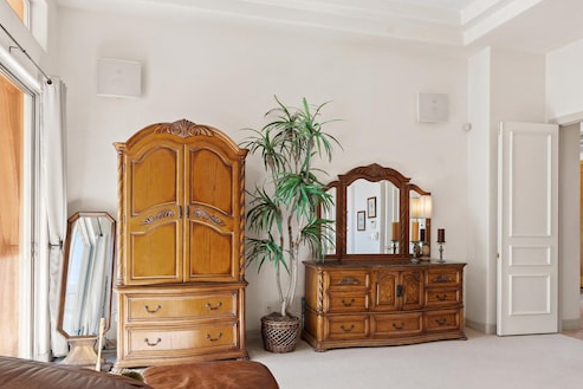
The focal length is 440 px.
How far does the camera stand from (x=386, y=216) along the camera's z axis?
4.87m

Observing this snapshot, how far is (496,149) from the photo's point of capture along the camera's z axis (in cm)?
491

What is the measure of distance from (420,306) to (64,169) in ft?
11.6

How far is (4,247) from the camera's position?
302 cm

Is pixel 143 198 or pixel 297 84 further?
pixel 297 84

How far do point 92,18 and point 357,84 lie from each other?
2.71 metres

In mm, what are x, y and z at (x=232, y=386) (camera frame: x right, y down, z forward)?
(-287, 929, 2097)

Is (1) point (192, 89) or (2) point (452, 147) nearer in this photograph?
(1) point (192, 89)

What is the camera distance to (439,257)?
5018 millimetres

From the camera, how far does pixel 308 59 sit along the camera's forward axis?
4745 millimetres

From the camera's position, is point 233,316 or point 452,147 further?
point 452,147

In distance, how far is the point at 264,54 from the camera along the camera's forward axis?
4.60m

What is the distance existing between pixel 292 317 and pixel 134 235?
1.65 meters

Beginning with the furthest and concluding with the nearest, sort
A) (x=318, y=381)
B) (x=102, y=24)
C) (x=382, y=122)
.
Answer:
(x=382, y=122)
(x=102, y=24)
(x=318, y=381)

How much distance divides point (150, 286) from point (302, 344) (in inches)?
64.5

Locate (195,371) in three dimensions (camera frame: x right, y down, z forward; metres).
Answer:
(-0.51, 0.94, 2.28)

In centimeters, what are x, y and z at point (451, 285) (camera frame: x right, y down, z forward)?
(164, 94, 451)

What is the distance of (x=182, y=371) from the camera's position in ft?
7.48

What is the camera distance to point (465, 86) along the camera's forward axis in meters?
5.29

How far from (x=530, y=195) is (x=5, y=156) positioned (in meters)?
4.92

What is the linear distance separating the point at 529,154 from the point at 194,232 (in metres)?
3.65

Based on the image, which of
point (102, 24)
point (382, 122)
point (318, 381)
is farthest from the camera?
point (382, 122)

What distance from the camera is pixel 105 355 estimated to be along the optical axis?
382cm
